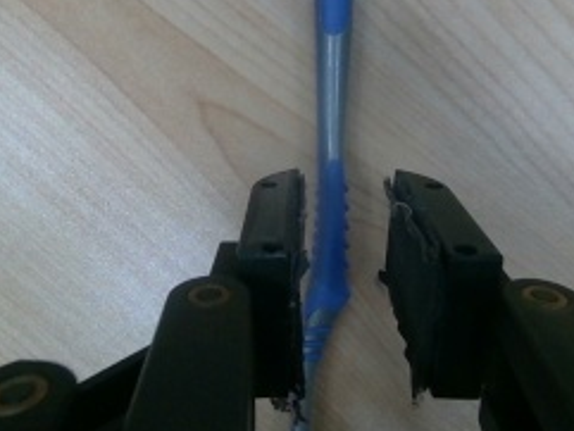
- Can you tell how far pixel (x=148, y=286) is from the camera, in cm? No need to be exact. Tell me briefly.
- It's roughly 14 cm from the lens.
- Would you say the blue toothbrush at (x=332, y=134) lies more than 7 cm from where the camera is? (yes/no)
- Yes
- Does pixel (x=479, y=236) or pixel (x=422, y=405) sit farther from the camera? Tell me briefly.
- Looks like pixel (x=422, y=405).
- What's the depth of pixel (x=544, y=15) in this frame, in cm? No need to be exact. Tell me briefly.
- 13 cm from the camera.
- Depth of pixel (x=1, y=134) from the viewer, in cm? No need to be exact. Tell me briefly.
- The camera is 13 cm from pixel (x=1, y=134).
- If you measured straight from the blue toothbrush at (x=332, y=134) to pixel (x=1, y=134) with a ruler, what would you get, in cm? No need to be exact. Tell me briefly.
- Approximately 9 cm.
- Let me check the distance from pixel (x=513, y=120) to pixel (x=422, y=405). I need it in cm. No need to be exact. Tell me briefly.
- It comes to 8 cm.
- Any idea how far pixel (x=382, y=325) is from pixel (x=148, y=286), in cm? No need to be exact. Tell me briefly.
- The distance is about 6 cm.
